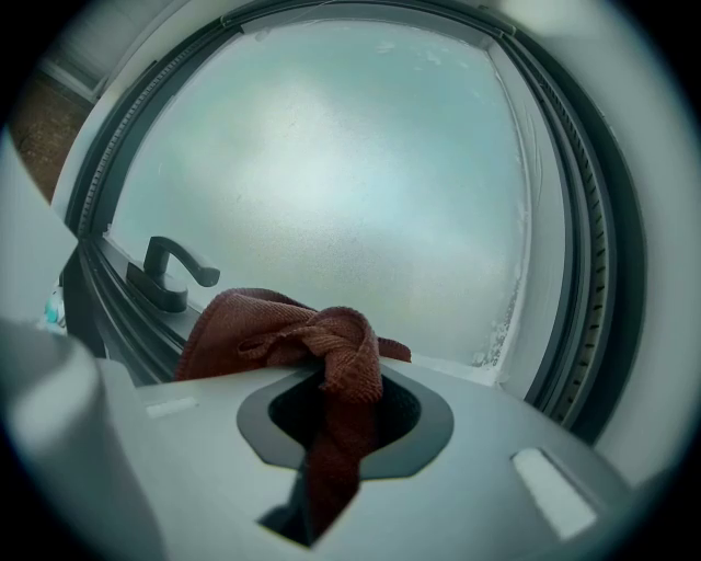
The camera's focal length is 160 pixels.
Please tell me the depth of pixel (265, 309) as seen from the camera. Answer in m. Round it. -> 0.09
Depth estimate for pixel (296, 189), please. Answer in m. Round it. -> 0.14
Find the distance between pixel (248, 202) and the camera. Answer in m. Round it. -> 0.14
